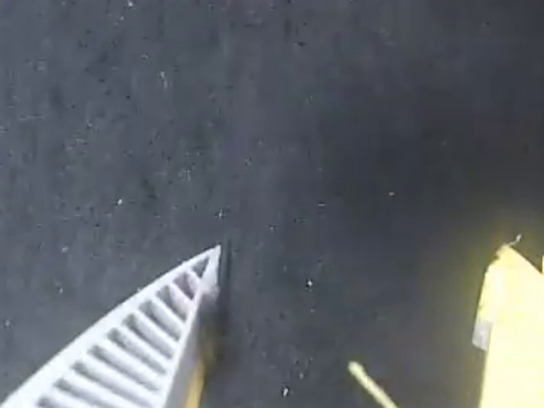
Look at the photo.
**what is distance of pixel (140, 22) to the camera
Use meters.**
0.163

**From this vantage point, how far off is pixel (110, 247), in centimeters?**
16.9

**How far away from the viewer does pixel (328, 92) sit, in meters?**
0.162

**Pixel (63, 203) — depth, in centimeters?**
16.8

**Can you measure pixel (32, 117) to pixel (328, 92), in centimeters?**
7.1

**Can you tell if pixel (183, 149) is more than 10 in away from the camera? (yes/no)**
no

